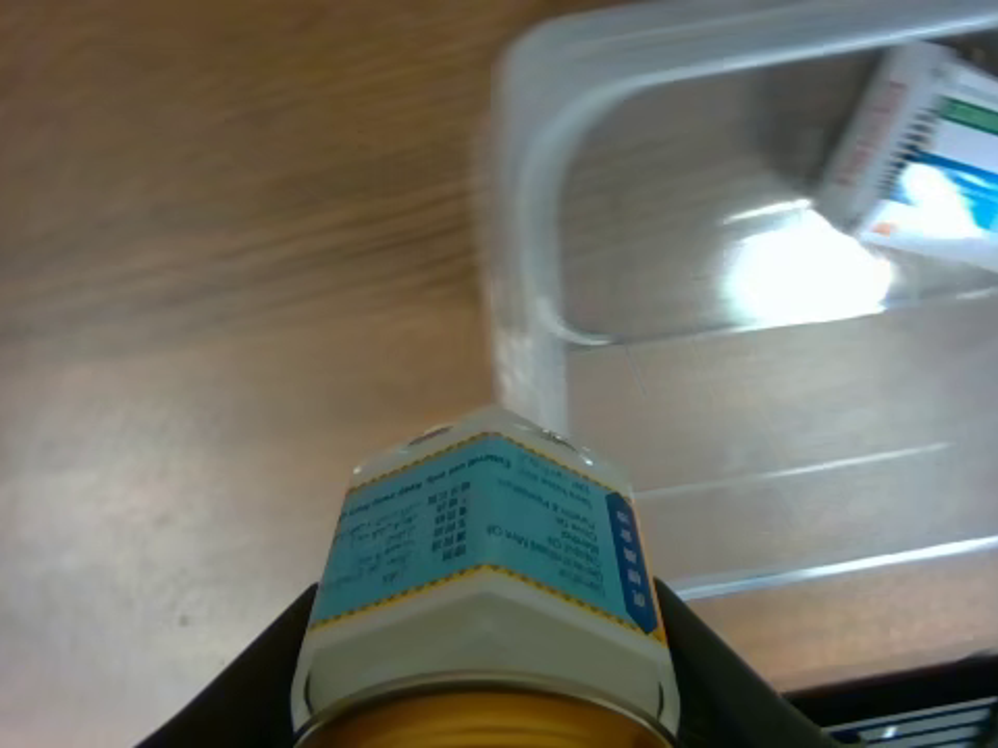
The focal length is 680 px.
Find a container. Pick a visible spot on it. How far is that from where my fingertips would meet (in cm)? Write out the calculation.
Where the fingertips would meet: at (486, 613), depth ≈ 9.5 cm
Container: at (487, 634), depth ≈ 6.1 cm
Forward = object depth - fingertip depth = 6.1 - 9.5 = -3.4 cm
Right of the fingertips ≈ 0.0 cm
Down from the fingertips ≈ -1.0 cm
Distance = √(forward² + right² + down²) = √((-3.4)² + 0.0² + (-1.0)²) = 3.5 cm
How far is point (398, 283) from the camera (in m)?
0.224
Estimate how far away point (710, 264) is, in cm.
22.9
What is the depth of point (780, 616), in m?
0.348
